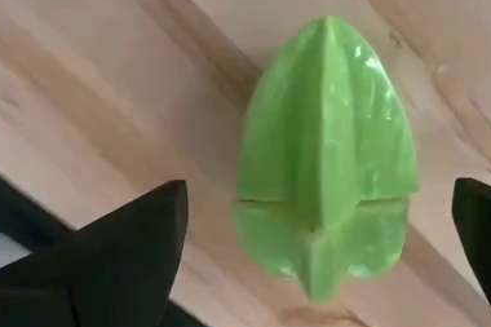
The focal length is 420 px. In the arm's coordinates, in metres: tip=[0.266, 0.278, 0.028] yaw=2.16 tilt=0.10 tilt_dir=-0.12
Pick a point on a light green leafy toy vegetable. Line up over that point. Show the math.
Light green leafy toy vegetable: at (327, 176)
Spot straight below the gripper: (326, 195)
Offset right in the picture ≈ 0.000 m
Offset up in the picture ≈ 0.009 m
Picture right, in the arm's axes = (cos(yaw), sin(yaw)) = (cos(2.16), sin(2.16)) = (-0.556, 0.831)
Picture up, in the arm's axes = (-sin(yaw), cos(yaw)) = (-0.831, -0.556)
Move = offset right · picture right + offset up · picture up = 0.000 · (-0.556, 0.831) + 0.009 · (-0.831, -0.556) = (-0.007, -0.005) m
Target = tip + move = (0.266, 0.278) + (-0.007, -0.005) = (0.259, 0.273) m
Distance to move = √((-0.007)² + (-0.005)²) = 0.009 m
Already lined up (within 0.02 m)? 0.009 < 0.02, so yes
